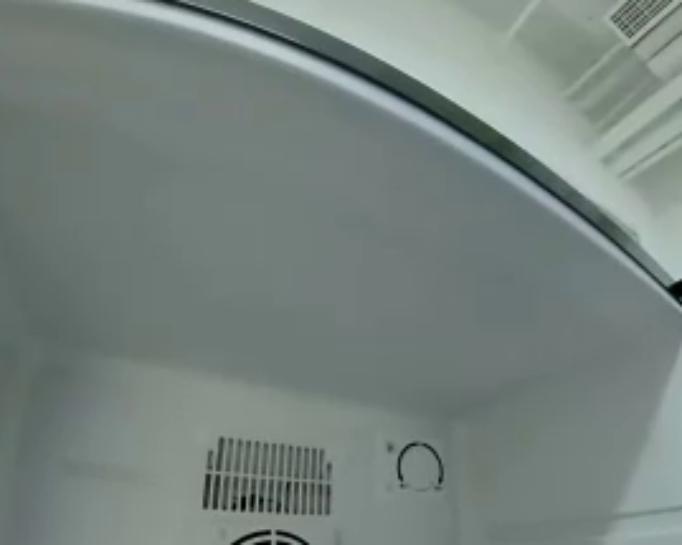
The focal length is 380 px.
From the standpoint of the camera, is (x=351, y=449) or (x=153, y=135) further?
(x=351, y=449)

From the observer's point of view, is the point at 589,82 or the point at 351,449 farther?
the point at 589,82

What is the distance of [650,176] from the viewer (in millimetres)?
1946

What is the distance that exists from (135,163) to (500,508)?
31.7 centimetres

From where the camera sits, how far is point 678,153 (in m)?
1.804

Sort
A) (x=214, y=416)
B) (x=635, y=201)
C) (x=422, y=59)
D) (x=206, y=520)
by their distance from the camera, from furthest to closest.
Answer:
(x=635, y=201)
(x=422, y=59)
(x=214, y=416)
(x=206, y=520)

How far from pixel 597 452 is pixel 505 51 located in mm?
2297

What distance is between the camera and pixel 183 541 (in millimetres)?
182

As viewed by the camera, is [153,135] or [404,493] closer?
[153,135]

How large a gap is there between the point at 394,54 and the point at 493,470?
156.8 cm

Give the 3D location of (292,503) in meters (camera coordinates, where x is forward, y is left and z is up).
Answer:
(0.222, 0.035, -0.151)

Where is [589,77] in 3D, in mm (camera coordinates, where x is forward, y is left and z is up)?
(1895, -1326, 1176)

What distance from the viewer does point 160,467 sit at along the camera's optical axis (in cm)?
20.4

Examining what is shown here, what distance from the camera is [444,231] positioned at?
145 mm

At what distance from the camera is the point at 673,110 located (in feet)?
4.799

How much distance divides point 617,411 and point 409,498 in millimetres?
167

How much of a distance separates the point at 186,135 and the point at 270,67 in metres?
0.034

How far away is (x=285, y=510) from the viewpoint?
0.217m

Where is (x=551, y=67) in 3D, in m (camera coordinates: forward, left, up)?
(2.113, -1.209, 1.312)

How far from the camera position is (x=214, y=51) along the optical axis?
99 millimetres

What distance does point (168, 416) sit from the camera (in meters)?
0.223

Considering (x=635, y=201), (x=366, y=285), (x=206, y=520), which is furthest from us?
(x=635, y=201)

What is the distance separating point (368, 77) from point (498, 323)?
13.4 centimetres
